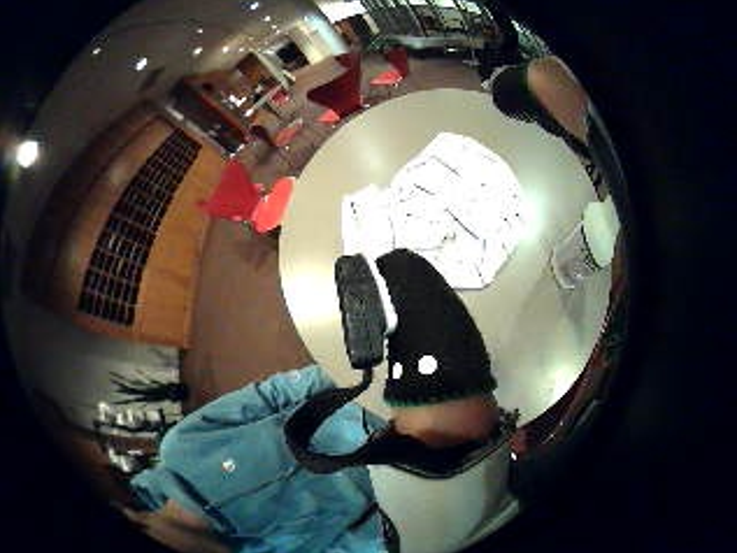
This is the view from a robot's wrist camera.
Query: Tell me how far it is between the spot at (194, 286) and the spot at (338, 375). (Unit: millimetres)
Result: 3088 mm.
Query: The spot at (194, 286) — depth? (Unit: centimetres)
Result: 195.7 cm.
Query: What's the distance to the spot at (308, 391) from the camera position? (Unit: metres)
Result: 0.427 m.
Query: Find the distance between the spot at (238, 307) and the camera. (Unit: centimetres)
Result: 149.6 cm.
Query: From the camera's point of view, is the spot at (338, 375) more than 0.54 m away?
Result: No.
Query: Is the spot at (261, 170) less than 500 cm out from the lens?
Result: Yes.
